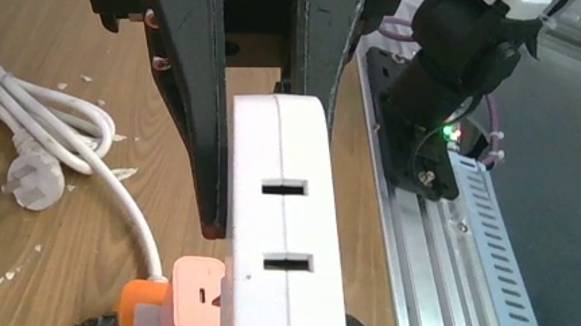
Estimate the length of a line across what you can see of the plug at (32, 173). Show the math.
True span ~ 3.2 cm
Opposite edges: (10, 168), (64, 180)
Apparent span = sqrt((64 - 10)**2 + (180 - 168)**2) = 55 px
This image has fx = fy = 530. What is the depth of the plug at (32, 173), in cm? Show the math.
Depth = focal length * true span / apparent span = 530 * 3.2 / 55 = 30.8 cm
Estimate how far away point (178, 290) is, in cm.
24.1
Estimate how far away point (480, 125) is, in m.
0.571
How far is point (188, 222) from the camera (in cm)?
36.1
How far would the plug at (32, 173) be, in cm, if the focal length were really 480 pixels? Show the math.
Depth = focal length * true span / apparent span = 480 * 3.2 / 55 = 27.9 cm
